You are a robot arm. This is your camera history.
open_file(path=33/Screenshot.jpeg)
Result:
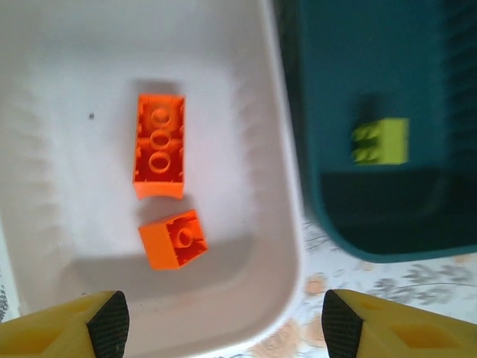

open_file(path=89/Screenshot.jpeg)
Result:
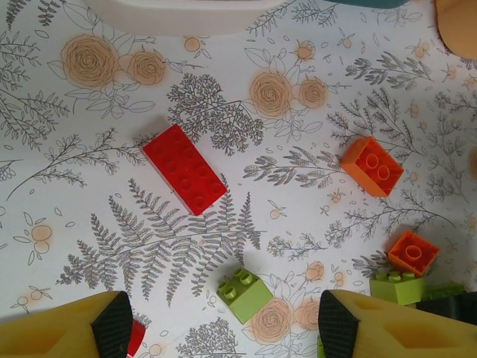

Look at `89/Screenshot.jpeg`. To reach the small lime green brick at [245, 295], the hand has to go right.
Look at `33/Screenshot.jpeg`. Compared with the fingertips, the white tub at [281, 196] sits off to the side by 36 mm to the right.
